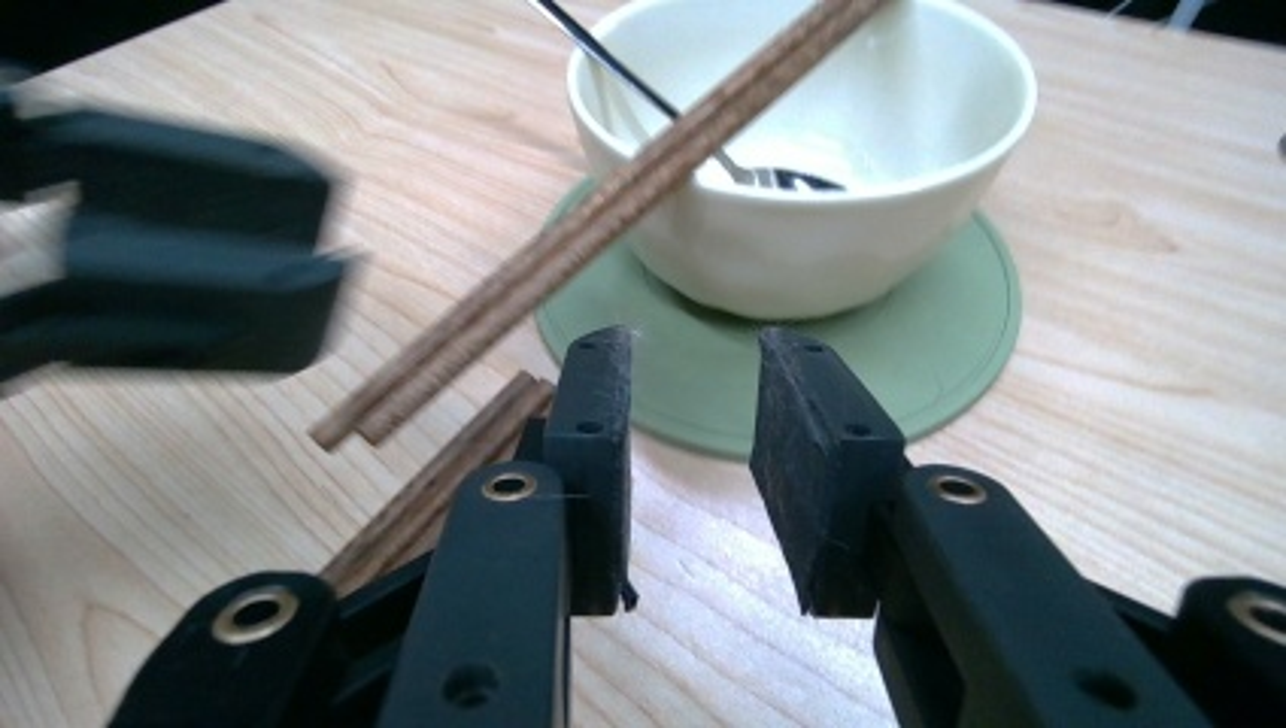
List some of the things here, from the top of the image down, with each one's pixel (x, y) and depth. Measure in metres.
white bowl: [923, 104]; 0.207 m
metal spoon: [787, 180]; 0.211 m
green round placemat: [929, 347]; 0.197 m
brown wooden chopstick: [377, 407]; 0.106 m
brown wooden chopstick: [404, 529]; 0.167 m

